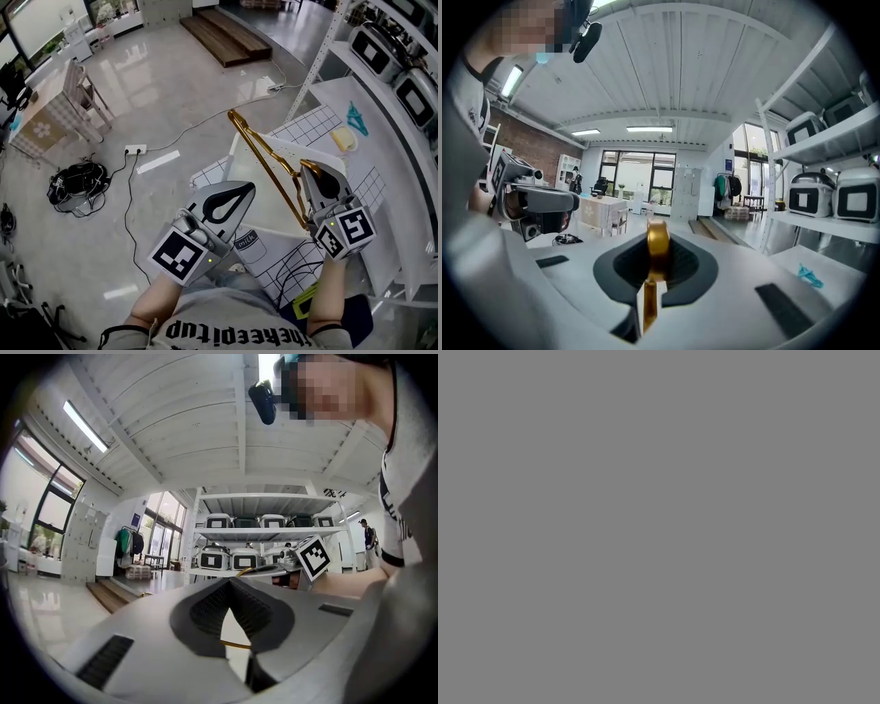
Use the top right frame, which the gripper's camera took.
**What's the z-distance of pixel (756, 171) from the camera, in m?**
about 3.298 m

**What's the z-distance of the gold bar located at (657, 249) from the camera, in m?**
about 0.077 m

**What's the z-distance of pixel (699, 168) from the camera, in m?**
about 3.427 m

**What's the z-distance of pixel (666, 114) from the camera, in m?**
about 2.029 m

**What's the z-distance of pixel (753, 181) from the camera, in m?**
about 3.254 m

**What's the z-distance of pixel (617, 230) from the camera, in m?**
about 1.527 m

